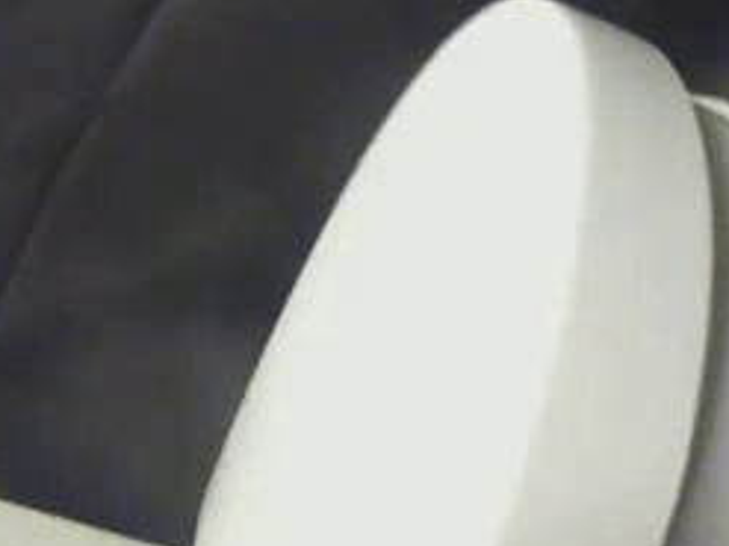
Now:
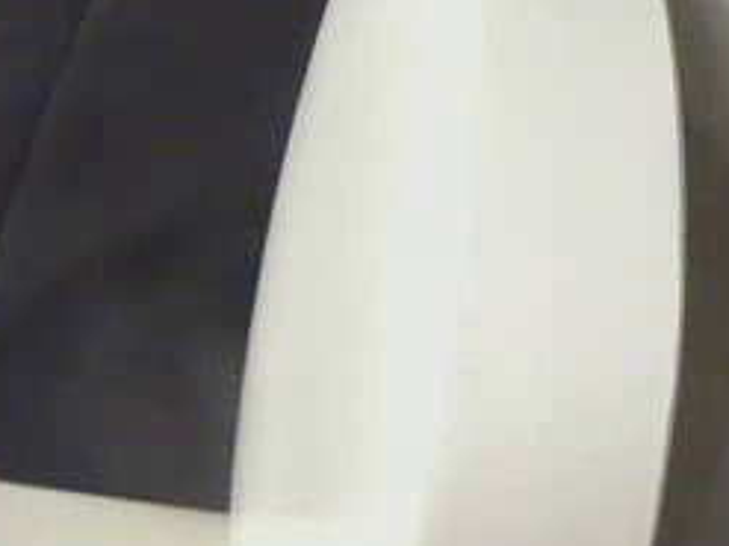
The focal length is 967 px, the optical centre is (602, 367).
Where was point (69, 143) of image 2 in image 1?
[92, 185]
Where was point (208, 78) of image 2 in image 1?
[231, 140]
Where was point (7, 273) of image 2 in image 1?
[16, 300]
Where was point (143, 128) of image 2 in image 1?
[163, 180]
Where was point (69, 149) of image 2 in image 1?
[91, 191]
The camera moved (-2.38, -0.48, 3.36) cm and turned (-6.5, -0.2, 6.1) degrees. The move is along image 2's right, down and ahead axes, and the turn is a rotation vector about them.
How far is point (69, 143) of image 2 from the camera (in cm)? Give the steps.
In image 1: (92, 185)
Lens distortion: too large to triangulate
Depth by eye ≈ 73.6 cm
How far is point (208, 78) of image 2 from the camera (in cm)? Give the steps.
In image 1: (231, 140)
Lens distortion: too large to triangulate
Depth by eye ≈ 74.0 cm
